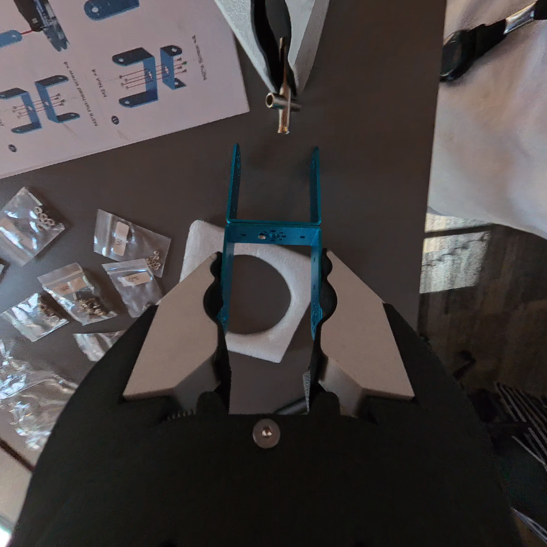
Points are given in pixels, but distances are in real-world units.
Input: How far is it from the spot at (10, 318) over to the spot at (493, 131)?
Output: Best guess: 47.1 cm.
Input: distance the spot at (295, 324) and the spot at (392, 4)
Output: The distance is about 22.8 cm.
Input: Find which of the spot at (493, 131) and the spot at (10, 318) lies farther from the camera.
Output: The farther one is the spot at (10, 318).
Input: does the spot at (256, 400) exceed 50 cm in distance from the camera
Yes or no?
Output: no
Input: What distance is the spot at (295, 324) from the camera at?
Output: Looks like 22.2 cm.
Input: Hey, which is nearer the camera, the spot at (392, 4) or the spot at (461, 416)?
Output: The spot at (461, 416) is closer to the camera.
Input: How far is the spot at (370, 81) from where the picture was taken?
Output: I'd say 14.8 cm.
